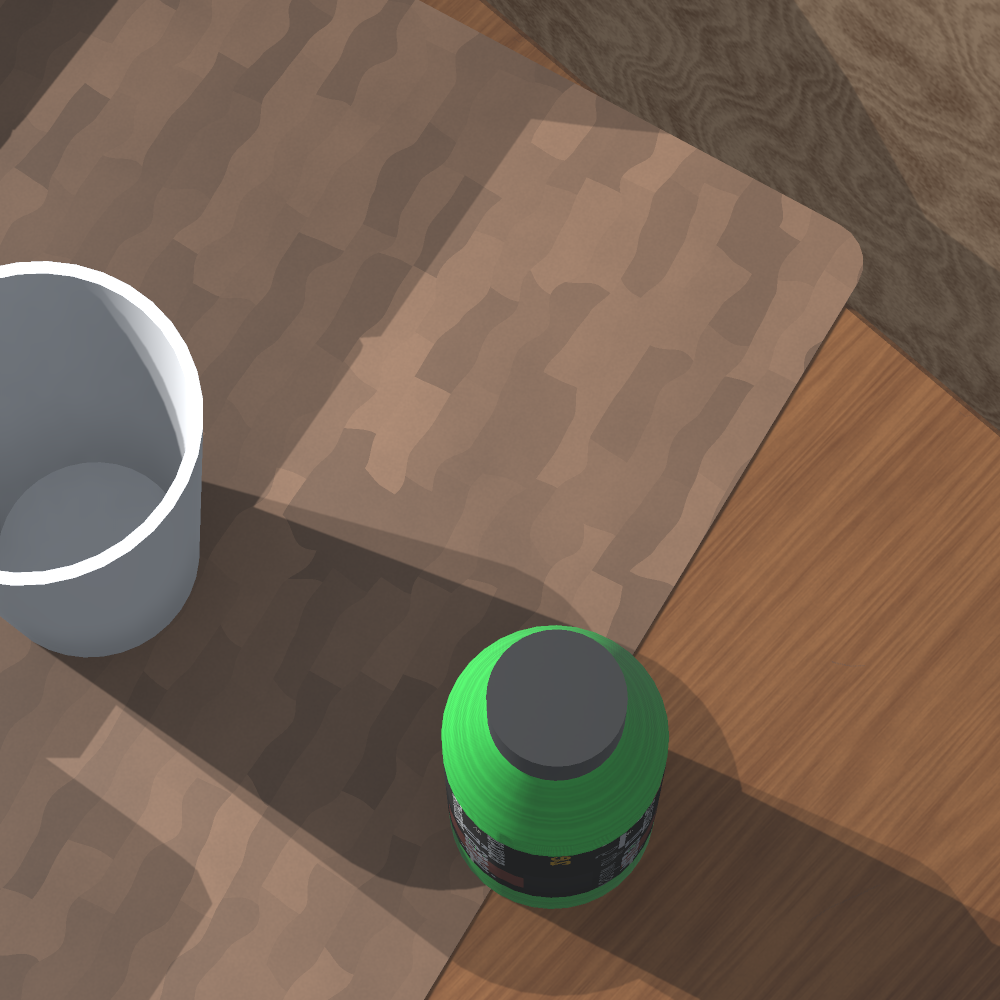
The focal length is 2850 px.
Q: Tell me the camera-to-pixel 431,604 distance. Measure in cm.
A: Around 72.0 centimetres.
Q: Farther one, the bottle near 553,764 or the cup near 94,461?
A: That would be the cup.
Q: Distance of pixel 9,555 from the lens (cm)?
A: It's 72.1 centimetres away.
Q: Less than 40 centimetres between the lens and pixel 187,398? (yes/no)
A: no
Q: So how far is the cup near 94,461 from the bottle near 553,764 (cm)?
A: The distance is about 18.5 centimetres.
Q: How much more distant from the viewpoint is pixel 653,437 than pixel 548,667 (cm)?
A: Something like 12.9 centimetres.
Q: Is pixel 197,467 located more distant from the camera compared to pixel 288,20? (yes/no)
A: no
